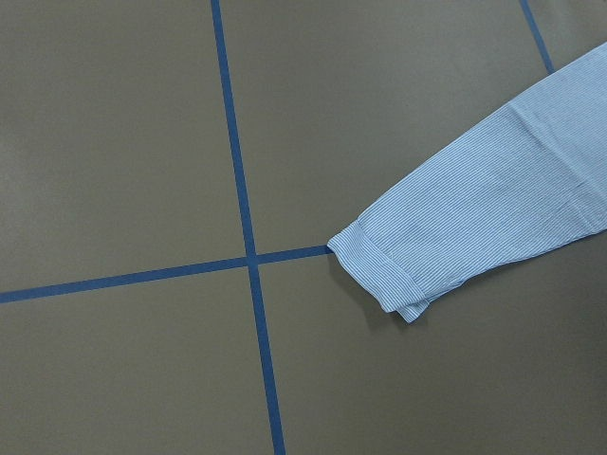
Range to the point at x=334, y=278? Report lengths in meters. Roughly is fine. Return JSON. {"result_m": 0.45}
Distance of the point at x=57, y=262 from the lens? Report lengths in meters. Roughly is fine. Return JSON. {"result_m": 0.43}
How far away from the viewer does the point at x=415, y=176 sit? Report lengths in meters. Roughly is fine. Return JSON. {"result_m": 0.49}
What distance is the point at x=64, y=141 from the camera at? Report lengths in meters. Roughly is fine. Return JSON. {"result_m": 0.47}
